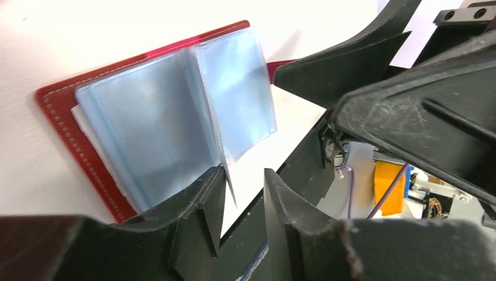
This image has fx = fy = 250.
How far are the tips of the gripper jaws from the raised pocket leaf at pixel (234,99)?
0.075 meters
